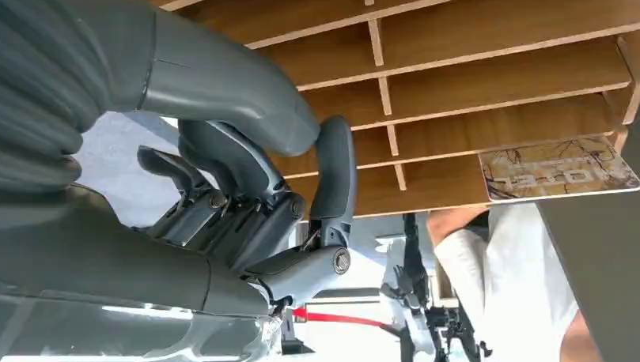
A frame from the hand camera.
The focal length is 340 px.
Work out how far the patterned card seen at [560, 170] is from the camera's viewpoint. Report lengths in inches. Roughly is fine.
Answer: 6 inches.
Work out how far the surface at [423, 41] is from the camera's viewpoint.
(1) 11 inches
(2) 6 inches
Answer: 2
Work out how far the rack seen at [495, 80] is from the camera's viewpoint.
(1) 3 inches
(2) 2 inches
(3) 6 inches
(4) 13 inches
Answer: 3
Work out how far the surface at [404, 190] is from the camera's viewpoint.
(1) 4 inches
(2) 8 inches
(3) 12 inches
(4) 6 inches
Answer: 2
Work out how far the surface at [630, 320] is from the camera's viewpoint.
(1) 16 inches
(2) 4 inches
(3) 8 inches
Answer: 3
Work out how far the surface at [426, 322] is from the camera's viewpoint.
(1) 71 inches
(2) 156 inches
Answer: 1
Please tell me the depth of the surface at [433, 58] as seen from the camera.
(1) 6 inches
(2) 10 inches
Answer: 1
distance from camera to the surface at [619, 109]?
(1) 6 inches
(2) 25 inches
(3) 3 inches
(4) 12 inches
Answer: 1
